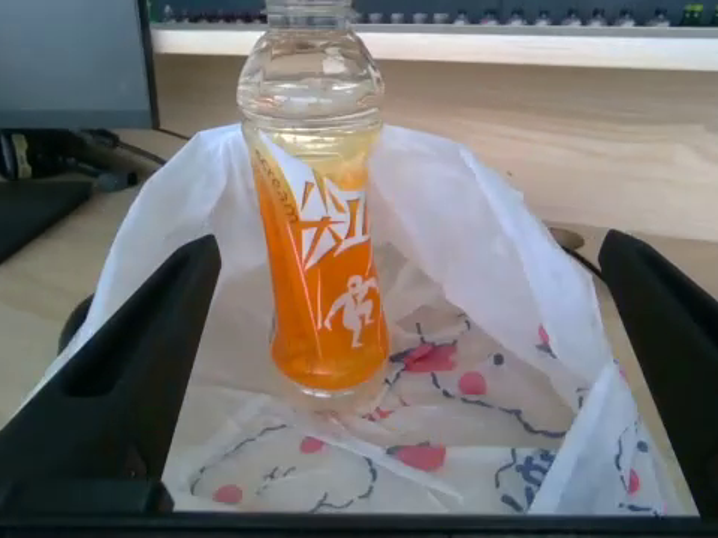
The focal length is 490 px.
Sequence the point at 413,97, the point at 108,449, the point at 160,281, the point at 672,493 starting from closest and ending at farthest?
1. the point at 108,449
2. the point at 160,281
3. the point at 672,493
4. the point at 413,97

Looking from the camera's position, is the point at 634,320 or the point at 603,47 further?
the point at 603,47

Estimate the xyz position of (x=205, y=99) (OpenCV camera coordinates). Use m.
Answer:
(-0.165, -0.184, 0.535)

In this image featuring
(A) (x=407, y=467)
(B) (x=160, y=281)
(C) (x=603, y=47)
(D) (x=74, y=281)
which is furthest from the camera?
(D) (x=74, y=281)

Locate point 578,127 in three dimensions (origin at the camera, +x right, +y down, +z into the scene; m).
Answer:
(0.202, -0.130, 0.441)

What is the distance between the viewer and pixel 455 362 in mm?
308

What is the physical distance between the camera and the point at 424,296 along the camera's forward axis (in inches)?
13.74

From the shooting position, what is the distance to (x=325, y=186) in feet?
0.693

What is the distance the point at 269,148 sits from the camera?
20.7cm

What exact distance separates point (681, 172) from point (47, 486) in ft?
1.659

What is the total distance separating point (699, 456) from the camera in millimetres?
84

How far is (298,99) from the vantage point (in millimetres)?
199

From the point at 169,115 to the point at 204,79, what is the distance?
6.6 centimetres

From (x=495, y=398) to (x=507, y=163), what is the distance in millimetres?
273

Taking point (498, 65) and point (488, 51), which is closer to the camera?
point (488, 51)

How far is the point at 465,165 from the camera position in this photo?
26.5 cm

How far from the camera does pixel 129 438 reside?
81mm

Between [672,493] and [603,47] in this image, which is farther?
[603,47]

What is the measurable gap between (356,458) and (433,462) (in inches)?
1.53

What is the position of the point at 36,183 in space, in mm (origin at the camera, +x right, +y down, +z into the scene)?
(-370, -99, 574)

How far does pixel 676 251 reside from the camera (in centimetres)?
42.8

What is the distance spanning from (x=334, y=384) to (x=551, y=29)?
0.286 metres

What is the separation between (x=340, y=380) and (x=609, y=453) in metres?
0.135
